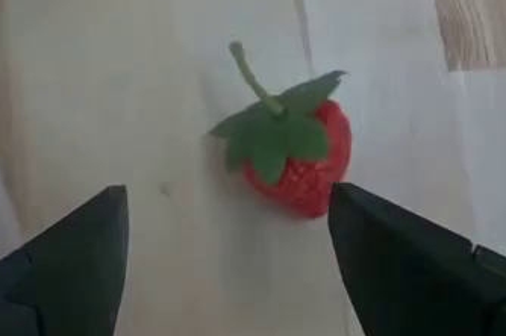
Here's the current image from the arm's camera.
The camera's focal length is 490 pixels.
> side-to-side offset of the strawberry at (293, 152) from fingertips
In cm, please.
right by 2.0
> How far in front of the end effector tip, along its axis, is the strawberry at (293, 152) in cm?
3.0
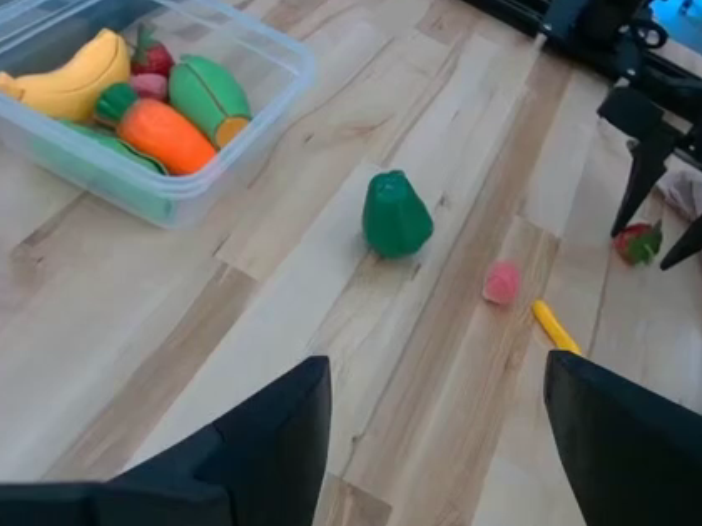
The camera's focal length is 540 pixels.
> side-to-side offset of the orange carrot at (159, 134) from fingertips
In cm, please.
left by 15.7
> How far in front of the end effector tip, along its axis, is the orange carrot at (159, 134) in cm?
26.2
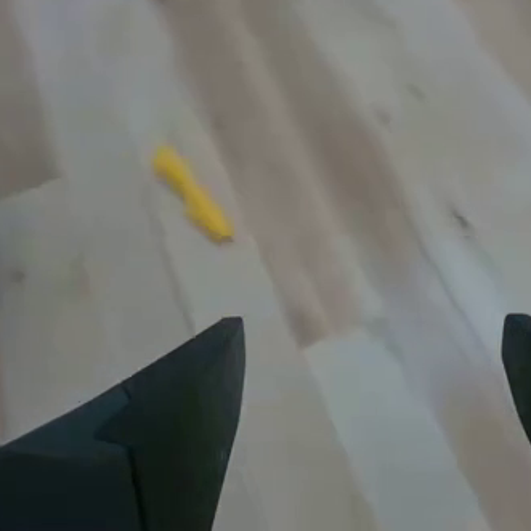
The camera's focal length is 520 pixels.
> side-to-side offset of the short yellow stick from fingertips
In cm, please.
left by 8.2
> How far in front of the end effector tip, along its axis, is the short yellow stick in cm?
17.4
